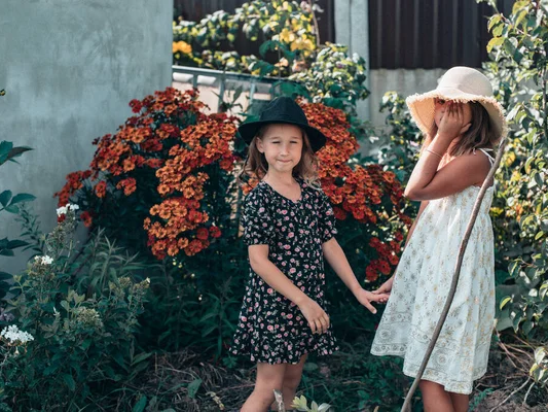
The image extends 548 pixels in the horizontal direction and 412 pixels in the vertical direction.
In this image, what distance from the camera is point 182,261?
383 cm

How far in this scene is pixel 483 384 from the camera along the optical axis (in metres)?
3.62

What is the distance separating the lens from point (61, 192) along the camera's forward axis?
3.88 metres

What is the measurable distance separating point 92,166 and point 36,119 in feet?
1.23

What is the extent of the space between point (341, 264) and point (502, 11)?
3.73m

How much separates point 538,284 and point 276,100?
1.75 metres

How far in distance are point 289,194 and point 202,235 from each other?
0.95 metres

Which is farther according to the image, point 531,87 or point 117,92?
point 531,87

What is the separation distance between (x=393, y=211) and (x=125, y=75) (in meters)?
1.67

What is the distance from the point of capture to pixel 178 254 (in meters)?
3.81

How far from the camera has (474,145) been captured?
274 cm

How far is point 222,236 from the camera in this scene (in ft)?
12.7

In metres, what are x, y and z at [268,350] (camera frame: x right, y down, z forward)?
(-0.02, 0.50, 2.73)

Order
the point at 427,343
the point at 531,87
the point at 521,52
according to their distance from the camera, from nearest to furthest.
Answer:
the point at 427,343, the point at 521,52, the point at 531,87

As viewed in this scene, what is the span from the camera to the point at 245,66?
6433mm

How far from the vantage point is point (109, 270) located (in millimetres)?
3718

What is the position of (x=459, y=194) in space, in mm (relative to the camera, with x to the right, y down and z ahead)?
(647, -41, 2738)

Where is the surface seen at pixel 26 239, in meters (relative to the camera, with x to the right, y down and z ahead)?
(-1.23, 0.17, 3.87)

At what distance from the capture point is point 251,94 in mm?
5300

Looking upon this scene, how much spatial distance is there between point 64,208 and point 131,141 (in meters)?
0.74

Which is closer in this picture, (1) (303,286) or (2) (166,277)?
(1) (303,286)

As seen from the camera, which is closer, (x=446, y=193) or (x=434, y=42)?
(x=446, y=193)

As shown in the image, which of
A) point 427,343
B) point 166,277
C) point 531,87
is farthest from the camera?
point 531,87
